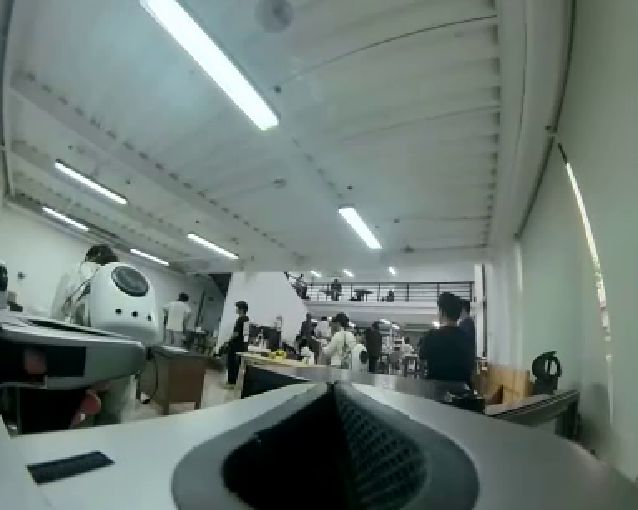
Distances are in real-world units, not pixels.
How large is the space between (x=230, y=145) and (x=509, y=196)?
3092 millimetres

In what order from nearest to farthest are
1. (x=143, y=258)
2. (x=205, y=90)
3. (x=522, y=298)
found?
(x=205, y=90), (x=522, y=298), (x=143, y=258)

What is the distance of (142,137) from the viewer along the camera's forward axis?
2.596 meters

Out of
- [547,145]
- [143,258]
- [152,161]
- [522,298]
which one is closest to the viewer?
[547,145]

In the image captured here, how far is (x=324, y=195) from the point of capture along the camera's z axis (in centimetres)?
309.7

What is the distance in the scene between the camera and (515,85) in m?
1.233

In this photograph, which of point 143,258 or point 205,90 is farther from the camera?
point 143,258

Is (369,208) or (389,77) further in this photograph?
(369,208)

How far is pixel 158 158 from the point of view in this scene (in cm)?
299.0

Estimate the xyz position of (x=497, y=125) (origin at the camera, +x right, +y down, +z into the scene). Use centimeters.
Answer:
(158.1, -117.0, 176.9)

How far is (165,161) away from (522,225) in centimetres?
465.9

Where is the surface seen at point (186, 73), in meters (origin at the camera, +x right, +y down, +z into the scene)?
(-1.191, -1.606, 1.800)

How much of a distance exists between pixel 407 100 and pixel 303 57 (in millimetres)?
914

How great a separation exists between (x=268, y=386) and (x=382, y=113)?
7.456 ft

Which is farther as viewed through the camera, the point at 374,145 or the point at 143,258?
the point at 143,258

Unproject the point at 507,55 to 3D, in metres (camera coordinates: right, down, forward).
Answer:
(1.243, -1.351, 1.136)

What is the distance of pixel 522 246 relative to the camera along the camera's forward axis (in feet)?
8.175

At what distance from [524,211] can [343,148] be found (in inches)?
82.85

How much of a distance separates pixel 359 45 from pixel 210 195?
120.68 inches

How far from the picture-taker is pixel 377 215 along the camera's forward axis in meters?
3.582

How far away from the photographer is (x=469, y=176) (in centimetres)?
247.0

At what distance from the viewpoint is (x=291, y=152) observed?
2.533 metres

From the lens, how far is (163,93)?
200.7 cm
